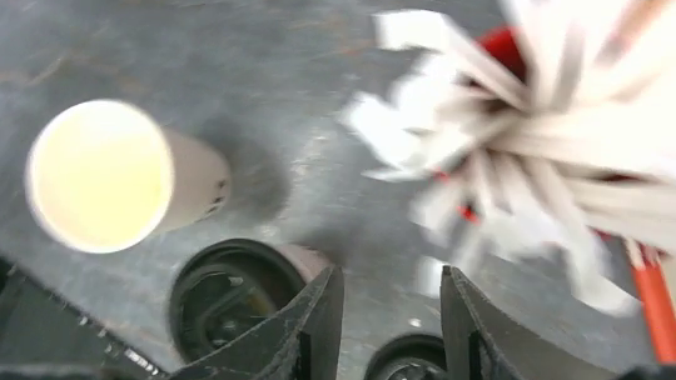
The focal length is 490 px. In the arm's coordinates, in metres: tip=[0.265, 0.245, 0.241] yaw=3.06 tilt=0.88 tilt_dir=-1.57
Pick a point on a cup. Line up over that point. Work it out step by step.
Cup: at (113, 178)
Going straight down, the gripper lands at: (424, 236)
Gap right in the image ~ -0.185 m
Gap up in the image ~ 0.041 m
Image right, in the arm's axes = (cos(yaw), sin(yaw)) = (cos(3.06), sin(3.06)) = (-0.997, 0.082)
Image up, in the arm's axes = (-sin(yaw), cos(yaw)) = (-0.082, -0.997)
Move = gap right * image right + gap up * image up = -0.185 * (-0.997, 0.082) + 0.041 * (-0.082, -0.997) = (0.181, -0.056) m
New position = tip + move = (0.265, 0.245) + (0.181, -0.056) = (0.446, 0.189) m
Distance to move = sqrt(0.181**2 + (-0.056)**2) = 0.189 m
Lined up before the move (within 0.02 m)? 0.189 >= 0.02, so no
